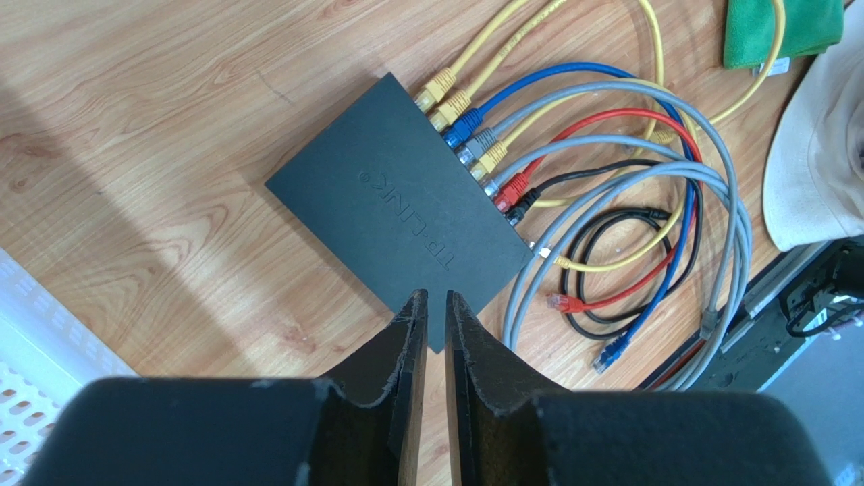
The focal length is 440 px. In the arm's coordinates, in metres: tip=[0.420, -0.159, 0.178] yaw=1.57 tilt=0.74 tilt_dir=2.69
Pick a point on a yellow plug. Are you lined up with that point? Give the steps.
Yellow plug: at (451, 109)
Where the gripper would land, going straight down: (354, 230)
Error right in the picture ≈ 0.066 m
Error up in the picture ≈ 0.076 m
Picture right, in the arm's axes = (cos(yaw), sin(yaw)) = (cos(1.57), sin(1.57)) = (0.001, 1.000)
Picture up, in the arm's axes = (-sin(yaw), cos(yaw)) = (-1.000, 0.001)
Move = error right × picture right + error up × picture up = 0.066 × (0.001, 1.000) + 0.076 × (-1.000, 0.001) = (-0.076, 0.066) m
Goal = tip + move = (0.420, -0.159) + (-0.076, 0.066) = (0.344, -0.093) m
Distance to move = √((-0.076)² + 0.066²) = 0.101 m
Lined up (within 0.02 m)? 0.101 ≥ 0.02, so no
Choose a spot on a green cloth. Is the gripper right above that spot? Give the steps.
Green cloth: at (745, 41)
Where the gripper would land, going straight down: (354, 230)
Error right in the picture ≈ 0.340 m
Error up in the picture ≈ 0.143 m
Picture right, in the arm's axes = (cos(yaw), sin(yaw)) = (cos(1.57), sin(1.57)) = (0.001, 1.000)
Picture up, in the arm's axes = (-sin(yaw), cos(yaw)) = (-1.000, 0.001)
Move = error right × picture right + error up × picture up = 0.340 × (0.001, 1.000) + 0.143 × (-1.000, 0.001) = (-0.143, 0.340) m
Goal = tip + move = (0.420, -0.159) + (-0.143, 0.340) = (0.277, 0.181) m
Distance to move = √((-0.143)² + 0.340²) = 0.369 m
Lined up (within 0.02 m)? 0.369 ≥ 0.02, so no
